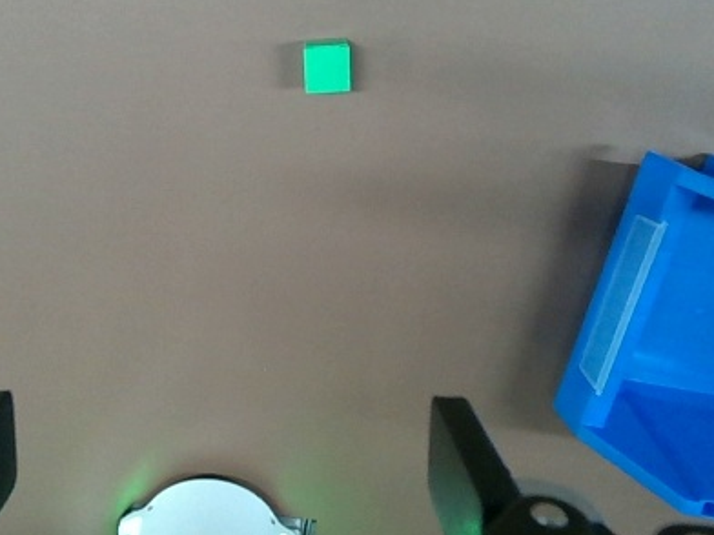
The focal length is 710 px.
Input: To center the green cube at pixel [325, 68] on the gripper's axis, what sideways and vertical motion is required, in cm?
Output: It's 5 cm right and 11 cm up.
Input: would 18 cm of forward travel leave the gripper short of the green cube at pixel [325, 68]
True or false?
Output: true
